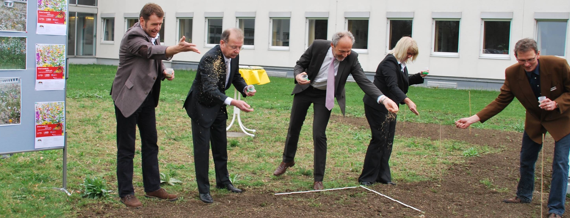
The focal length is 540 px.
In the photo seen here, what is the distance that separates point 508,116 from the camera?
1299 cm

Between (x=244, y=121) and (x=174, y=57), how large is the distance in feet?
69.8

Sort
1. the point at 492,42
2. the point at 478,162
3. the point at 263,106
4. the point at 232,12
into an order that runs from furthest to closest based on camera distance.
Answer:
the point at 232,12 > the point at 492,42 > the point at 263,106 > the point at 478,162

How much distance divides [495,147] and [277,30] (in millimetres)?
18415

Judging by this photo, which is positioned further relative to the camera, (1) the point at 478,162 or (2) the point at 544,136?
(1) the point at 478,162

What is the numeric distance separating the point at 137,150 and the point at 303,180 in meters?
2.54

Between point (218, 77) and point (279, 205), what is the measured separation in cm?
137

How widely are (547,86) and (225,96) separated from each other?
3.02 m

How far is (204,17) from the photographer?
28.3 metres

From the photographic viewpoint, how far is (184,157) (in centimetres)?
729

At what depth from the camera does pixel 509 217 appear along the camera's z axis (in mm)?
5135

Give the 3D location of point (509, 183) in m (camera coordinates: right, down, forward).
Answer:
(2.71, 0.90, 6.59)

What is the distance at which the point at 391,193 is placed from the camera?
5.82 metres

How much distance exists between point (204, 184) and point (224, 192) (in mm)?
414

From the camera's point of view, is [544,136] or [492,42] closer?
[544,136]

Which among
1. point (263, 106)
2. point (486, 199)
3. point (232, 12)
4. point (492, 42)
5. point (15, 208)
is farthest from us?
point (232, 12)

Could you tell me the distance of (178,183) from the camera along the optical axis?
233 inches

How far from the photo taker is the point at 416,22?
22.9m

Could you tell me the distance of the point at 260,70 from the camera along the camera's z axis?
29.0 feet

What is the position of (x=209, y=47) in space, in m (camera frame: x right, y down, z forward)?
(-3.94, -3.22, 28.07)

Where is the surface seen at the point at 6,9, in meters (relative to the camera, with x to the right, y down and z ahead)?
(-2.53, -0.90, 4.84)

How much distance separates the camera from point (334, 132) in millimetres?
9919

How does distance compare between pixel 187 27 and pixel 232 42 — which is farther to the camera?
pixel 187 27
